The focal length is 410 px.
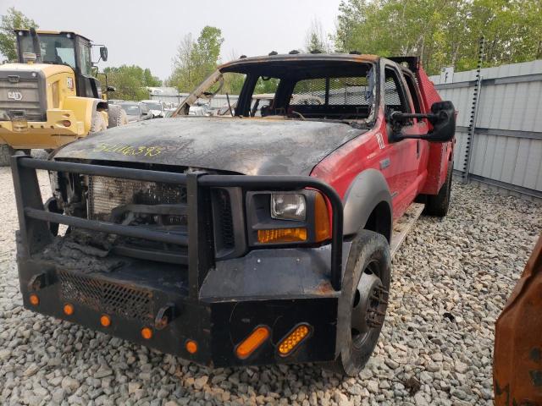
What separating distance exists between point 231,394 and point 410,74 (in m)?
3.51

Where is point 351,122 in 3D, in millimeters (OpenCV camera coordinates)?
(561, -561, 2848)

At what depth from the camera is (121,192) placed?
231cm

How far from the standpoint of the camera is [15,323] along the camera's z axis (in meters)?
3.03

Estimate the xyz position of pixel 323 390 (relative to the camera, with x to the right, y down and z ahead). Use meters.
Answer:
(0.30, 1.07, 2.33)

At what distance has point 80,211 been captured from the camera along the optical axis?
2521 mm

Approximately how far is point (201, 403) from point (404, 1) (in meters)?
28.3

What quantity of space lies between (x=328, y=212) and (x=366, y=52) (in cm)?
2623

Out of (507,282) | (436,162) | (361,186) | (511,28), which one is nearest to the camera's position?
(361,186)

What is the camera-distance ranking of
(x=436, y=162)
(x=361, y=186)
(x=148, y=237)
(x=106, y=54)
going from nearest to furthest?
1. (x=148, y=237)
2. (x=361, y=186)
3. (x=436, y=162)
4. (x=106, y=54)

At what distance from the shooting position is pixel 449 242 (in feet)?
16.1

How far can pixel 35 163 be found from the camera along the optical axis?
2.15 metres

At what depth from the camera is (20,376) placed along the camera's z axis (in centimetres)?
248

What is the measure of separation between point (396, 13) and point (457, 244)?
2457 cm

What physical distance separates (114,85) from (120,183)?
148 feet

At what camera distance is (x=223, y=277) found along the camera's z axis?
182 centimetres

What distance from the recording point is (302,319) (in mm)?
1783

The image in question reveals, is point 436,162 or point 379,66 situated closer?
point 379,66

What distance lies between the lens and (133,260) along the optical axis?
2211 millimetres

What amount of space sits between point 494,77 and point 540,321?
7832 millimetres

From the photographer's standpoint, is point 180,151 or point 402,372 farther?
point 402,372

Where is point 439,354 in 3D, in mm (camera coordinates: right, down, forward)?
(1113, 1007, 2721)
